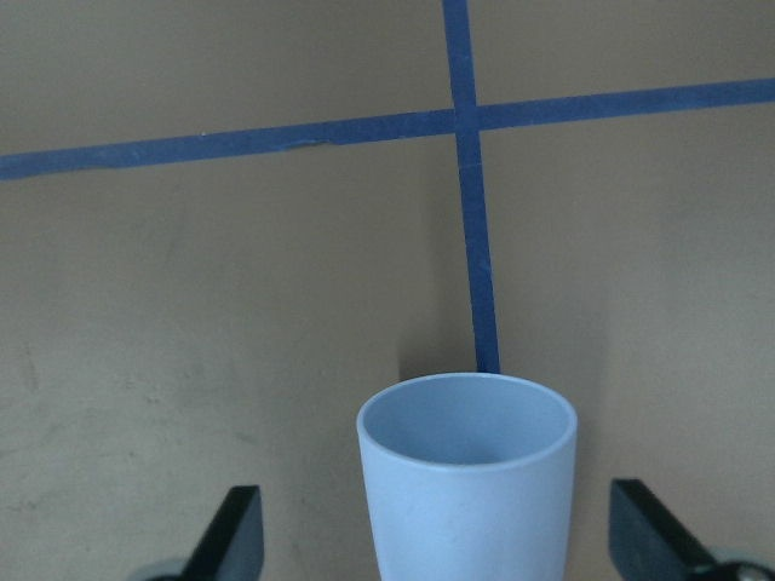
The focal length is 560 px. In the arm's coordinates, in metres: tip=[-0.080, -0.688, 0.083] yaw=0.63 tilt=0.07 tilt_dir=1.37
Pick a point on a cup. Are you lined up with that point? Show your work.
Cup: pixel (469, 453)
Spot straight below the gripper: (425, 473)
Error right in the image ≈ 0.024 m
Error up in the image ≈ -0.013 m (as if seen from straight overhead; perspective puts the point's pixel above the landing spot)
Image right, in the arm's axes = (cos(yaw), sin(yaw)) = (cos(0.63), sin(0.63)) = (0.808, 0.589)
Image up, in the arm's axes = (-sin(yaw), cos(yaw)) = (-0.589, 0.808)
Move = error right * image right + error up * image up = 0.024 * (0.808, 0.589) + (-0.013) * (-0.589, 0.808) = (0.027, 0.004) m
Goal = tip + move = (-0.080, -0.688) + (0.027, 0.004) = (-0.053, -0.684) m
Distance to move = sqrt(0.027^2 + 0.004^2) = 0.027 m
Lined up (within 0.02 m)? 0.027 >= 0.02, so no
